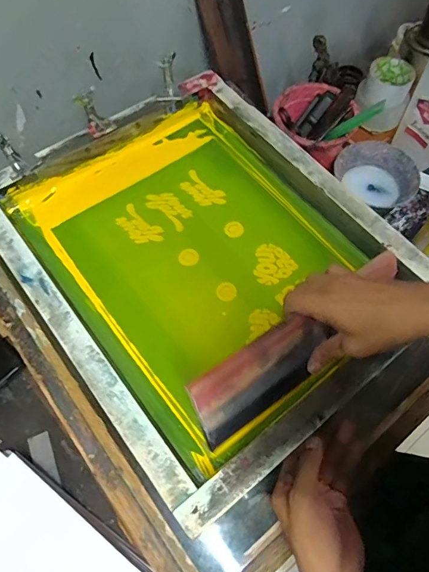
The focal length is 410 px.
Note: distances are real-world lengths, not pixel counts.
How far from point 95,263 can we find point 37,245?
0.088 meters

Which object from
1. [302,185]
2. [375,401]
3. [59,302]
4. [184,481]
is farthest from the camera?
[375,401]

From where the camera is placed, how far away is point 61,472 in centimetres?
58.8

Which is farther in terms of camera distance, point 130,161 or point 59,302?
point 130,161

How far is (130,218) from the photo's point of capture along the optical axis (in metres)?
0.580

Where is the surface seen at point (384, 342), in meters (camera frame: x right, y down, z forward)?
(0.154, 0.051, 0.355)

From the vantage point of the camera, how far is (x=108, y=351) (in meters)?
0.490

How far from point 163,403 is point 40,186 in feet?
1.164

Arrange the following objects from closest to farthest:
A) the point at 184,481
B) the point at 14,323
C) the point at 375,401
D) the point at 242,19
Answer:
the point at 184,481 < the point at 14,323 < the point at 375,401 < the point at 242,19

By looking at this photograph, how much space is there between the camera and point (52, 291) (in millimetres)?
479

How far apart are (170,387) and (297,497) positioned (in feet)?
0.590

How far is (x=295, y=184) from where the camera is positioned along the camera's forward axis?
1.924ft

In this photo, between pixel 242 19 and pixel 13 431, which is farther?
pixel 242 19

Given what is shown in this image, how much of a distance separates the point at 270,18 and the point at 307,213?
1.908 feet

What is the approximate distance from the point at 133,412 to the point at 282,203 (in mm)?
353

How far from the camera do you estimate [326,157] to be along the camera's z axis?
2.488 feet

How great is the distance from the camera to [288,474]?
39.1 cm

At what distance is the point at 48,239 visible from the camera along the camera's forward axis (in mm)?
564

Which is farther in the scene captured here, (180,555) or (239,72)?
(239,72)

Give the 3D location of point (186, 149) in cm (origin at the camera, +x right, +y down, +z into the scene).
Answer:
(-4.2, -21.1, 64.7)

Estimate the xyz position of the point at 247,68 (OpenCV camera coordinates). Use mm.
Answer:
(64, -405, 779)

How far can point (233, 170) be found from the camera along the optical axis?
619 mm

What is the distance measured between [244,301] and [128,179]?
10.66 inches
